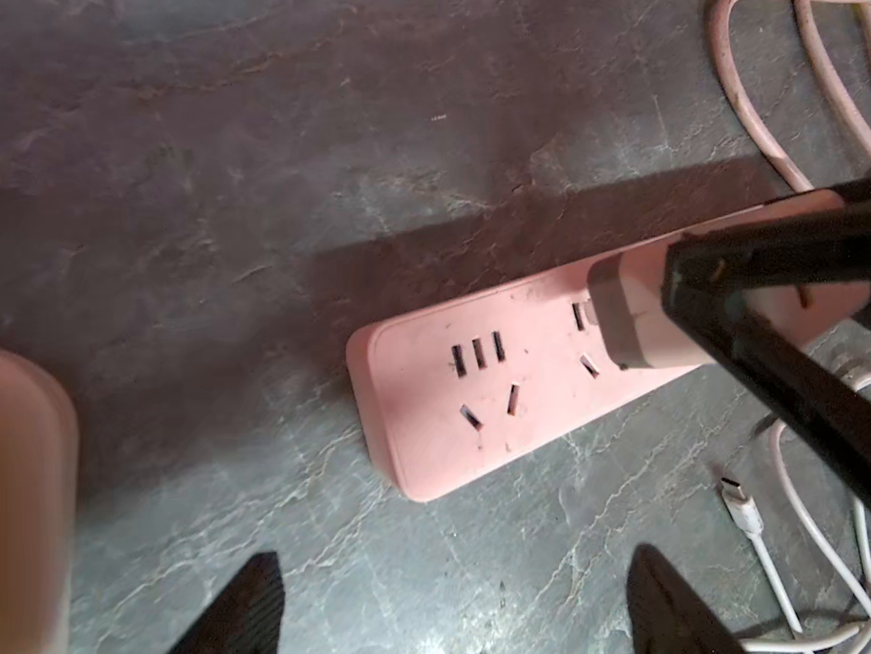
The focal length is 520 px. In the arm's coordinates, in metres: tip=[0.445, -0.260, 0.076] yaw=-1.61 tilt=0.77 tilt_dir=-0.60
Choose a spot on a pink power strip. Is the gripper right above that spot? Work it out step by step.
Pink power strip: pixel (482, 374)
Going straight down, the gripper lands at: (356, 500)
Offset right in the picture ≈ 0.026 m
Offset up in the picture ≈ 0.034 m
Picture right, in the arm's axes = (cos(yaw), sin(yaw)) = (cos(-1.61), sin(-1.61)) = (-0.039, -0.999)
Picture up, in the arm's axes = (-sin(yaw), cos(yaw)) = (0.999, -0.039)
Move = offset right * picture right + offset up * picture up = 0.026 * (-0.039, -0.999) + 0.034 * (0.999, -0.039) = (0.033, -0.027) m
Target = tip + move = (0.445, -0.260) + (0.033, -0.027) = (0.478, -0.287) m
Distance to move = sqrt(0.033^2 + (-0.027)^2) = 0.043 m
Lined up (within 0.02 m)? 0.043 >= 0.02, so no
